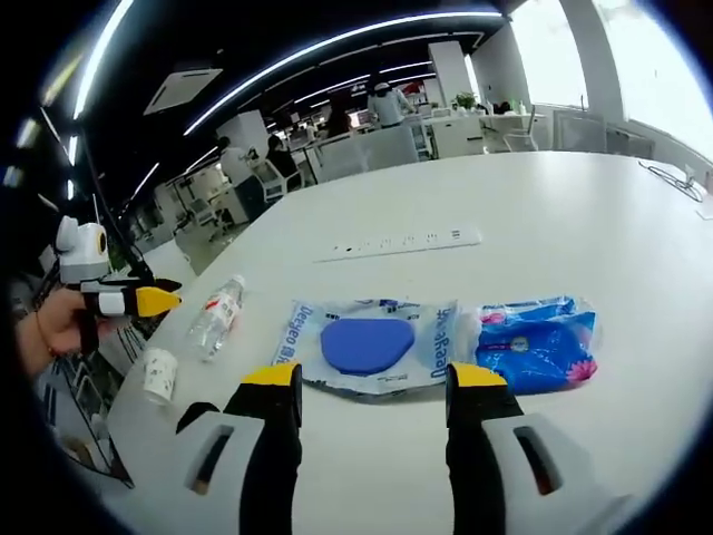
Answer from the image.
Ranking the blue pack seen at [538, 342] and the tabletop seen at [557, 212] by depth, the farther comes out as the tabletop.
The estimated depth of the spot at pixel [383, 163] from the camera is 1009mm.
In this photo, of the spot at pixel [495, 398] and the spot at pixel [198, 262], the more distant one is the spot at pixel [198, 262].
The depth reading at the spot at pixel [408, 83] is 4597mm.
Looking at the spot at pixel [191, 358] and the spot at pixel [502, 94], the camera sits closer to the spot at pixel [191, 358].
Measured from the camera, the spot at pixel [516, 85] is 2848mm away.
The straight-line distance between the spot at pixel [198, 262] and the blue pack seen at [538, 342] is 4015mm.
